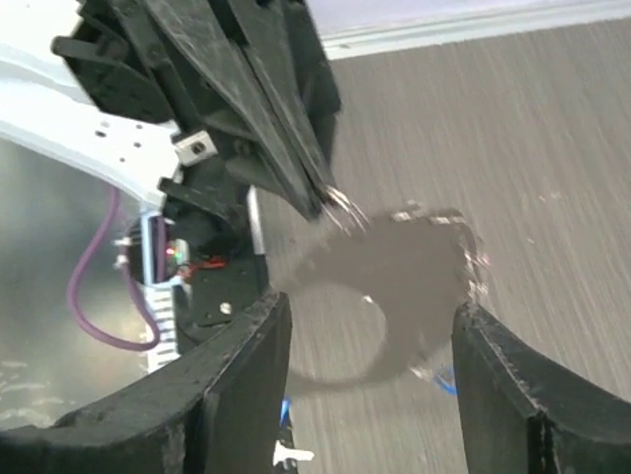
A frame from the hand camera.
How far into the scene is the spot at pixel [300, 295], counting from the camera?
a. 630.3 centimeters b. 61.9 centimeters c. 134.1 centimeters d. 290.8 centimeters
b
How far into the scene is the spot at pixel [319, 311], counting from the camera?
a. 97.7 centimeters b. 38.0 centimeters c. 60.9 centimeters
c
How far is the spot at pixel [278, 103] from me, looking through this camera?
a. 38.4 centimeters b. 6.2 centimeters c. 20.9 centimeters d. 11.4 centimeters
c
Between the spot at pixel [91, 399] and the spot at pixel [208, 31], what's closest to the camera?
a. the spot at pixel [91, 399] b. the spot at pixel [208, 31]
b
